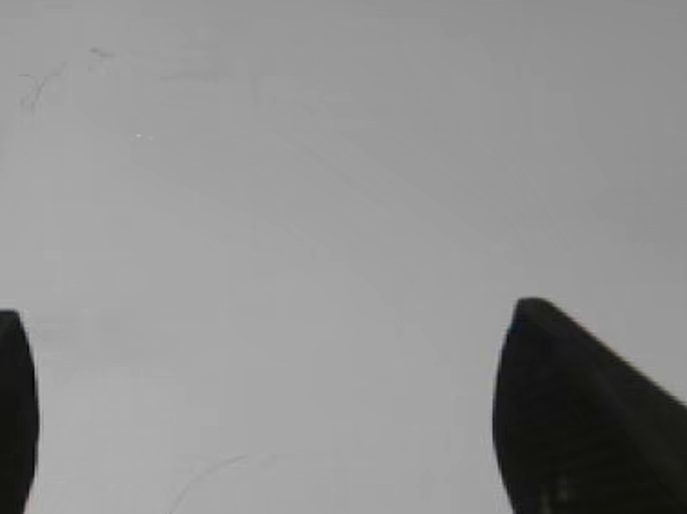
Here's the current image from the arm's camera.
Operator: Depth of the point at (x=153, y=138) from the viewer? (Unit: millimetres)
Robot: That's 407 millimetres.
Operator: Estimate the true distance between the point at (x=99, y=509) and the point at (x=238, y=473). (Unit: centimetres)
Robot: Approximately 4.9 centimetres.
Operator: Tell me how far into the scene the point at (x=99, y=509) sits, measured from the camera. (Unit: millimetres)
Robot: I'd say 311 millimetres.
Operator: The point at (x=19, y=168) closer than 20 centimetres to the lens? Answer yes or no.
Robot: No.
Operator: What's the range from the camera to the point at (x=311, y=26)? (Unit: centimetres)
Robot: The point at (x=311, y=26) sits about 45.6 centimetres away.
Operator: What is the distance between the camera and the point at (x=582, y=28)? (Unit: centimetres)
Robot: 46.7 centimetres, roughly.
